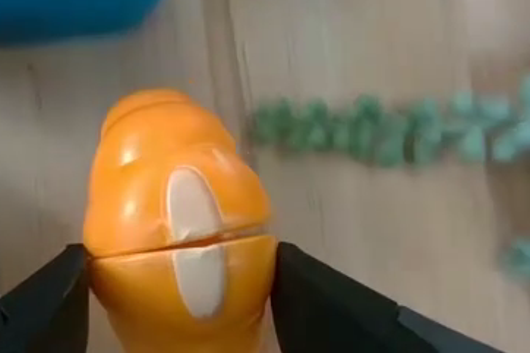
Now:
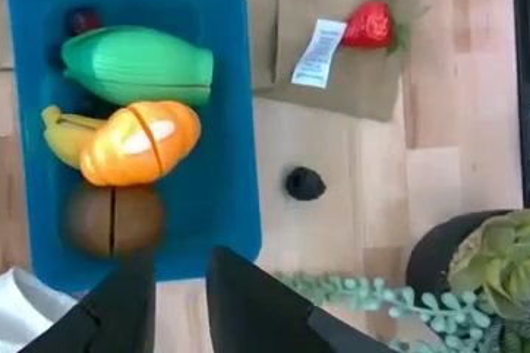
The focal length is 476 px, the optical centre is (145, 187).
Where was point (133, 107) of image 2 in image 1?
out of view
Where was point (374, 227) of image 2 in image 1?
[481, 16]
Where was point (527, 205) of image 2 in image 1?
out of view
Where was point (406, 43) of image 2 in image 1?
out of view
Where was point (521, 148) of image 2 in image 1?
out of view
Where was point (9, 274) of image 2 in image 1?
out of view
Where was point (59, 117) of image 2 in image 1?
out of view
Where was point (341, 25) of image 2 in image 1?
out of view
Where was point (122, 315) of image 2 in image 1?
on the gripper
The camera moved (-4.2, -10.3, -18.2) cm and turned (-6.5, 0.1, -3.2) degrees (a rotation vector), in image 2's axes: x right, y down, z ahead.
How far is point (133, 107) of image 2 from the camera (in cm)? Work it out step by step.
Match in image 1: out of view, so can't triangulate
Depth ≈ 26.0 cm
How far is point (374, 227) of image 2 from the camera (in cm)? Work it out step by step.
Match in image 1: (481, 16)
Lens distortion: small
Corrected for the turn = (481, 16) rotated by (6.5, -0.1, 3.2) degrees = (506, -27)
Disparity in y = -27 − 227 = -254 px
Pixels from centre = -27 − 187 = -214 px
Depth = (focal length × move down − pixels from centre × move ahead) ÷ disparity = (476 × (-10.3) − (-214) × (-18.2)) ÷ (-254) = (-4902.8 − 3894.8) ÷ (-254) = -8797.6 ÷ (-254) = 34.6 cm
